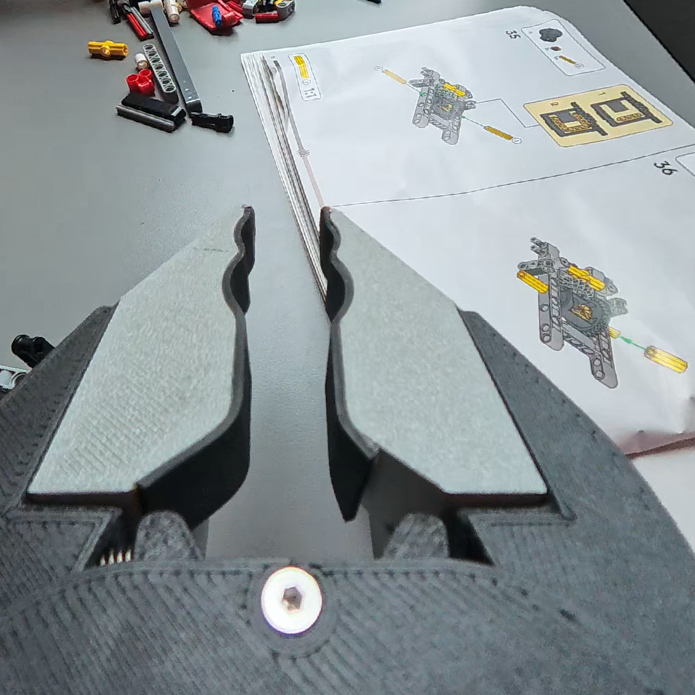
Estimate how far from the lens the point at [339, 368] is. A rough figure will do. Answer: The camera is 8 cm from the point at [339, 368].
In the actual world, the point at [135, 170] is how far from the point at [493, 180]? A rough figure will do. Answer: Roughly 18 cm in a straight line.
Which has the lower depth value, the point at [434, 304] or the point at [501, 60]? Answer: Closer: the point at [434, 304]
How far does the point at [135, 170] lie from the point of view of this shot? A rough figure will do. Answer: 23 cm.
What is the distance between the camera and the point at [494, 495]? A rough figure will do. Answer: Roughly 7 cm.
Out of the point at [493, 180] and the point at [427, 310], which is closer in? Answer: The point at [427, 310].
